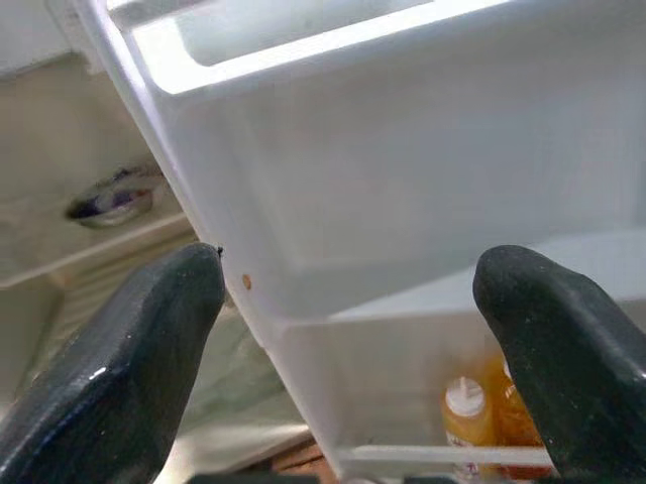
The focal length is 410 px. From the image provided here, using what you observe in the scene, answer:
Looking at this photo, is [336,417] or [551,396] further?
[336,417]

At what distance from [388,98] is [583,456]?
10.42 inches

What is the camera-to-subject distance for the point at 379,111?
0.303 metres

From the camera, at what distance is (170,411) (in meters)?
0.075

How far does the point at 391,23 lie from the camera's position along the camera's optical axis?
21.7 centimetres

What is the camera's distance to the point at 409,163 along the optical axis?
0.339 metres

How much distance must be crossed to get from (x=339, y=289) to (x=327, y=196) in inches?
3.50

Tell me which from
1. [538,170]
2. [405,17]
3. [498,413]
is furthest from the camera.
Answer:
[498,413]

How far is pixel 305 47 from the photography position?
9.08 inches

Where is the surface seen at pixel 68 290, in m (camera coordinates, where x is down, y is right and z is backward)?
(0.096, -0.500, -0.797)

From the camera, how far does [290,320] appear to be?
38.9cm

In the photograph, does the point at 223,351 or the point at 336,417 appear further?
the point at 223,351

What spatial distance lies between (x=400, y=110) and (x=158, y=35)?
0.547ft

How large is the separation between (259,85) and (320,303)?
204 mm

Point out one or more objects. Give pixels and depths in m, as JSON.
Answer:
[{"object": "orange bottles", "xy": [475, 413], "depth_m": 0.466}]

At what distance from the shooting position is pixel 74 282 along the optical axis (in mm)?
812

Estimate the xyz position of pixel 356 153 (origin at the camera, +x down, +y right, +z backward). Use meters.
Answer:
(-0.072, 0.025, -0.337)

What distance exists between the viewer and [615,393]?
59mm
